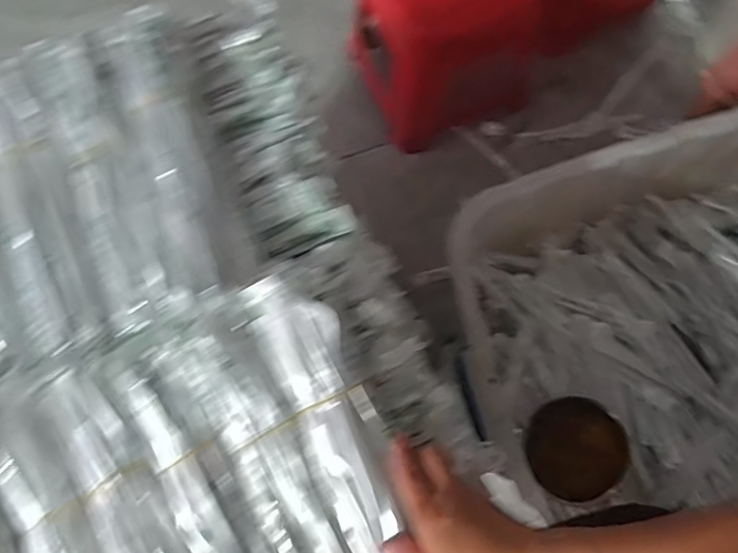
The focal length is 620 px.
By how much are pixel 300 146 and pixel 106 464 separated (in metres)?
0.301

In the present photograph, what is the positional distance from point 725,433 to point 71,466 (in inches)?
31.81

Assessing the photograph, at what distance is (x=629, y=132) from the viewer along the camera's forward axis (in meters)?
1.270

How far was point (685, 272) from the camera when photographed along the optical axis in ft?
3.041

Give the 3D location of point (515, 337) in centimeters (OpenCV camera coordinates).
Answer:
(21.3, 8.8, 88.8)

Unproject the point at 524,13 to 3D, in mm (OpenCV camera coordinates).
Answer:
(276, -464, 1101)

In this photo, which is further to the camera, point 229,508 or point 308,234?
point 308,234

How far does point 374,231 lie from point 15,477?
0.871 m

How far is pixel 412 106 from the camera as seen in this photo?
114.7 centimetres

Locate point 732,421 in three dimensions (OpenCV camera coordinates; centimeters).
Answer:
(48.8, 19.5, 80.6)

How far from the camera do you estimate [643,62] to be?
52.60 inches

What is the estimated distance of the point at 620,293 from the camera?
0.901 meters

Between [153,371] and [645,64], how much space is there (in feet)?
4.202

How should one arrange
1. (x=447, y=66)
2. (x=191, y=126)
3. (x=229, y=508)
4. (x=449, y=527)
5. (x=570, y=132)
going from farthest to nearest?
(x=570, y=132) → (x=447, y=66) → (x=191, y=126) → (x=229, y=508) → (x=449, y=527)

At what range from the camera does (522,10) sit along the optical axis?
3.599 feet

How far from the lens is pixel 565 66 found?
1.207 metres

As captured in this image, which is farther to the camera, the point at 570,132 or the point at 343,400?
the point at 570,132

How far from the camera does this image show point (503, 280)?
2.973ft

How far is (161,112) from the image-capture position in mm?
512

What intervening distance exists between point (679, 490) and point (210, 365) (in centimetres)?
67.7

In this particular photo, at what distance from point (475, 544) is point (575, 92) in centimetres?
109.7

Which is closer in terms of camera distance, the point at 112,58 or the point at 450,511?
the point at 450,511

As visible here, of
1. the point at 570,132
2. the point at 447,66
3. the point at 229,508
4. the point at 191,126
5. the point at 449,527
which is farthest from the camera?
the point at 570,132
